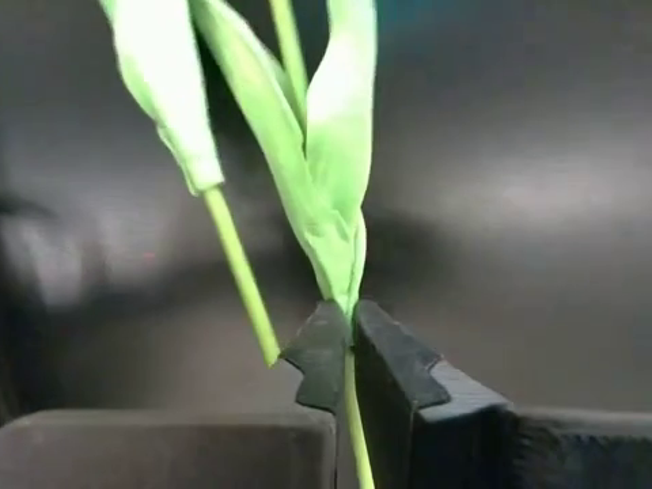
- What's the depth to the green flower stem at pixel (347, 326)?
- About 3.6 inches.
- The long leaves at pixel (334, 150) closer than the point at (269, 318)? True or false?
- True.
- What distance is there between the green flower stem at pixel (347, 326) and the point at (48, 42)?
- About 4.4 inches.
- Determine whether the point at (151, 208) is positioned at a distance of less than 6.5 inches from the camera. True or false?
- True.
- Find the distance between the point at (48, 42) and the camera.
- About 4.6 inches.
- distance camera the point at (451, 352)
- About 5.6 inches.
